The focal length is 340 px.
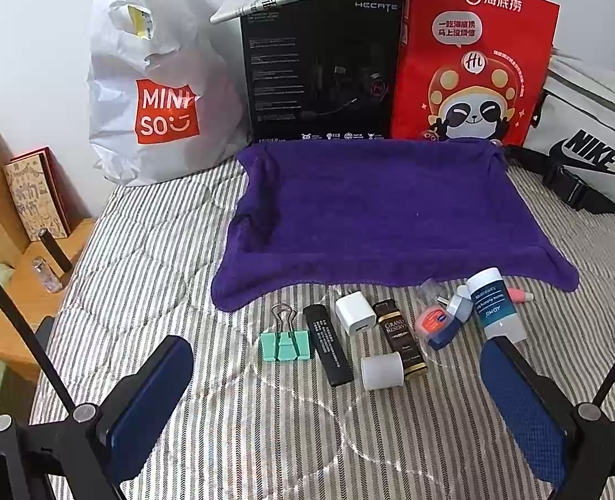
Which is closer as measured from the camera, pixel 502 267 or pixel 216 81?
pixel 502 267

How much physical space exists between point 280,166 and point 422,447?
373 mm

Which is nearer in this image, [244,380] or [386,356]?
[386,356]

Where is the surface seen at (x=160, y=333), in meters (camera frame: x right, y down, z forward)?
(-0.147, 0.083, 0.313)

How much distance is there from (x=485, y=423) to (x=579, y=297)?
201 millimetres

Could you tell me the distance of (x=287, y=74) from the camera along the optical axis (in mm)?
421

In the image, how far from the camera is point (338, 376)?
0.889 feet

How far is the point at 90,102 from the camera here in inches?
14.51

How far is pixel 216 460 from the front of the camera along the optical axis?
0.23 metres

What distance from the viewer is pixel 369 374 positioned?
0.25 metres

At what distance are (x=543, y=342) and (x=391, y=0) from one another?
1.432 ft

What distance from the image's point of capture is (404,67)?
40.0 centimetres

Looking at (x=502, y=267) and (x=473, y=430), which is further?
(x=502, y=267)

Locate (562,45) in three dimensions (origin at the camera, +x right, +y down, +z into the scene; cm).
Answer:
(45.0, -36.9, 40.6)

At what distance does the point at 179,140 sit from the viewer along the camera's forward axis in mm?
411

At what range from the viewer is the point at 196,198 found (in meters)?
0.45

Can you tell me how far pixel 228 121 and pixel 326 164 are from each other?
0.15 m

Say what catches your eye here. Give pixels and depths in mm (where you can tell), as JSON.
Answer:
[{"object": "small red tin", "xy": [430, 319], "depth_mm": 289}, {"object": "pink tube", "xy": [520, 297]}, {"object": "grey pouch", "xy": [612, 137], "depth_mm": 345}, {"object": "green clip", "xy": [286, 344], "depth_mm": 289}, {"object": "purple towel", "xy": [383, 215], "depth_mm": 398}, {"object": "black stick", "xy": [327, 344], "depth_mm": 290}]
